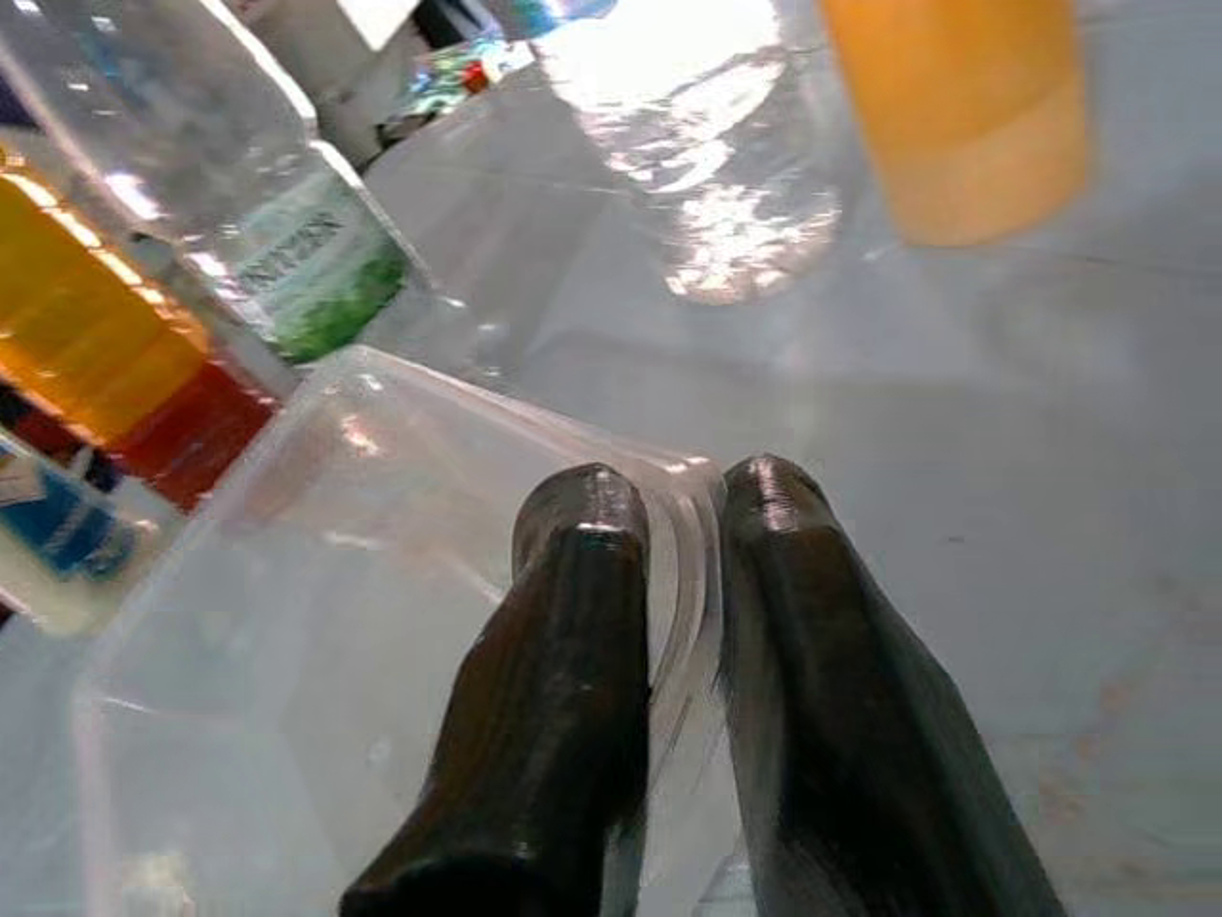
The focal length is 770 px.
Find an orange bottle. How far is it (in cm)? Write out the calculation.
Location: (96, 344)
Opposite edges: (32, 399), (142, 279)
Size in the image = √((142 - 32)² + (399 - 279)²) = 163 px
Physical size ≈ 5.8 cm
Depth = focal length · physical size / size in the image = 770 · 5.8 / 163 = 27.4 cm
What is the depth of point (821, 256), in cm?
23.5
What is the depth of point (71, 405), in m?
0.28
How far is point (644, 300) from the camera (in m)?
0.28
